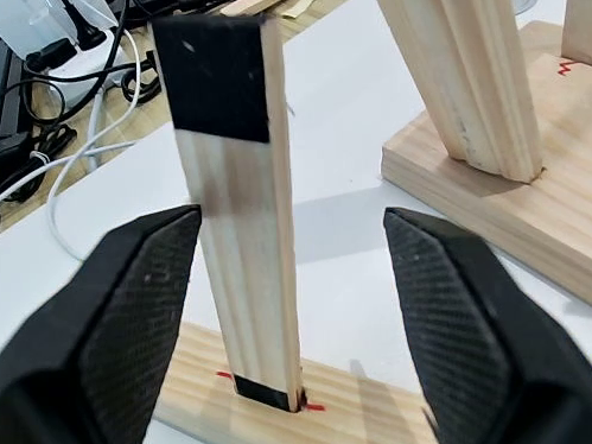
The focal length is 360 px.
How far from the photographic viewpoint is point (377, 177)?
0.214m

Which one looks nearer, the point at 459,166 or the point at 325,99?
the point at 459,166

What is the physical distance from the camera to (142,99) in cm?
35.8

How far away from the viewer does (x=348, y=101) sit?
10.35 inches

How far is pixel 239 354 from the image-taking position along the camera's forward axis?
0.131 metres

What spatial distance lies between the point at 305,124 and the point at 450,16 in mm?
163

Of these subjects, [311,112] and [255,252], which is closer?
[255,252]

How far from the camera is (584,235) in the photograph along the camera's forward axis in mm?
139

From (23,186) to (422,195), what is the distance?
337 mm

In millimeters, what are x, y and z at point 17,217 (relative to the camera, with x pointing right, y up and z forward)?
(-233, 3, 300)

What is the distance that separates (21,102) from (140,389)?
469 millimetres

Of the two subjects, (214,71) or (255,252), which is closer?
(214,71)

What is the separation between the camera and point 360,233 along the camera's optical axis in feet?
0.640

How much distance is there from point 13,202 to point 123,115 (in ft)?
0.401

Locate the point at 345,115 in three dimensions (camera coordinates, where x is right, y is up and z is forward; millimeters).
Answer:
(36, 76, 254)

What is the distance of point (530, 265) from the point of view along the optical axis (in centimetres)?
16.0

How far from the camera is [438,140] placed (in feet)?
0.604

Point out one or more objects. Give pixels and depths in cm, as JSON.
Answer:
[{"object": "black-tipped crossbar", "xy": [235, 246], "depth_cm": 10.3}]
